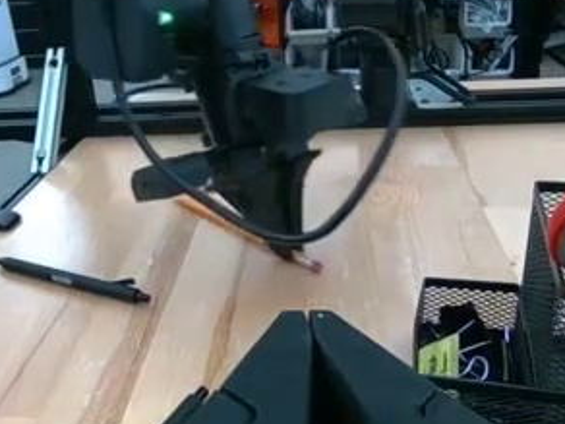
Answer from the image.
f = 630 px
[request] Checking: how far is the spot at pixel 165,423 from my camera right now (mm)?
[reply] Maybe 300 millimetres.
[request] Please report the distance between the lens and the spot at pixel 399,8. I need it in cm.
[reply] Roughly 65.0 centimetres.
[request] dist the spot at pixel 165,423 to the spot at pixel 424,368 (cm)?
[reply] Roughly 13.2 centimetres.
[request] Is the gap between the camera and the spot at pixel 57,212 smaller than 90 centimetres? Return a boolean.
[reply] true
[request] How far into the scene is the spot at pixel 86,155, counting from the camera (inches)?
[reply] About 26.7 inches.
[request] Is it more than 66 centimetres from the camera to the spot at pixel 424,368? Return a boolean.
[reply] false
